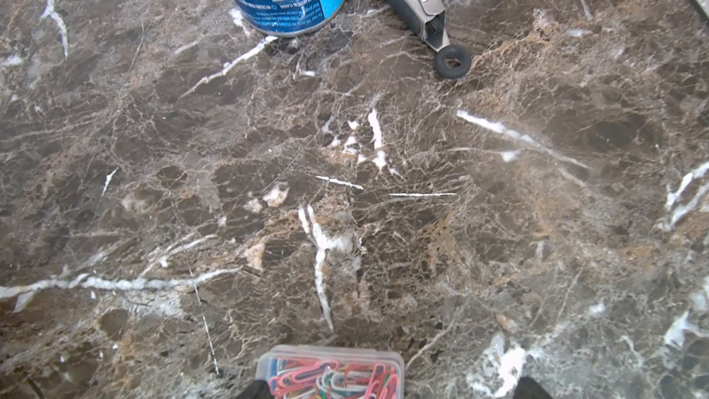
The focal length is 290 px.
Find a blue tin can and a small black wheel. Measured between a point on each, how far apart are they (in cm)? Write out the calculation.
Blue tin can: at (288, 2), depth ≈ 18.4 cm
Small black wheel: at (453, 60), depth ≈ 19.3 cm
Offset in the image plane ≈ 11.0 cm
Depth offset = 19.3 − 18.4 = 0.9 cm
Distance = √(offset in the image plane² + depth offset²) = √(11.0² + 0.9²) = 11.0 cm
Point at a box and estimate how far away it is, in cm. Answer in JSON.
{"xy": [326, 382], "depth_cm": 13.5}
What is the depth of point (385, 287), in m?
0.164
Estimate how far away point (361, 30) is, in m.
0.205
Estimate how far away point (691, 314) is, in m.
0.155
